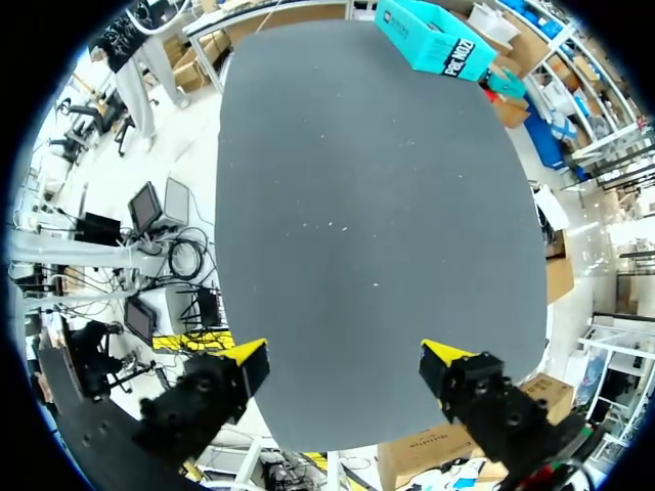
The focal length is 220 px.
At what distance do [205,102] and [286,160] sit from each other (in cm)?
170.8

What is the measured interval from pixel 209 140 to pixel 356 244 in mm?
1362

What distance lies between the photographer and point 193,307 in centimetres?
91.1

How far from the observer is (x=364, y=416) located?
31.3 cm

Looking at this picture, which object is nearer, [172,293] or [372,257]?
[372,257]

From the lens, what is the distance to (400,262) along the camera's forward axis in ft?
1.079

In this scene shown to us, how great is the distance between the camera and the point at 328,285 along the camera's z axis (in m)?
0.322

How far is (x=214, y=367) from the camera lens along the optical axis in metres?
0.063

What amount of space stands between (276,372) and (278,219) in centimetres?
25.1

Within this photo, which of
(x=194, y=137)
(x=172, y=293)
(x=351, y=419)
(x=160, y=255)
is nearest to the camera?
(x=351, y=419)

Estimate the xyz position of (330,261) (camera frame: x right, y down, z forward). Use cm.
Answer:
(-1.7, -0.1, 32.4)

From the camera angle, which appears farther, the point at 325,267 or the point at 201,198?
the point at 201,198

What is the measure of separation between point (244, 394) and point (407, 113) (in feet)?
1.592

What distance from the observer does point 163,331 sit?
0.710 metres

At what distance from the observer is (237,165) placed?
12.81 inches

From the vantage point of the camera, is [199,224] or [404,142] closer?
[404,142]

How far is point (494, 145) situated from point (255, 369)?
0.584m

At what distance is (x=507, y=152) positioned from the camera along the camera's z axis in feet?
1.174

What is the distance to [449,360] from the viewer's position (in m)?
0.077

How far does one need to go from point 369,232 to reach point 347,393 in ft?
0.883

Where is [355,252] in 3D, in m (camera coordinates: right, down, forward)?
(0.022, -0.015, 0.326)

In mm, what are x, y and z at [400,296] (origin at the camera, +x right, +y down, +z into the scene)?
(93, 54, 327)

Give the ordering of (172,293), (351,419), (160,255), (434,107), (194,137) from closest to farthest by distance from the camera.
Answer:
(351,419)
(434,107)
(172,293)
(160,255)
(194,137)
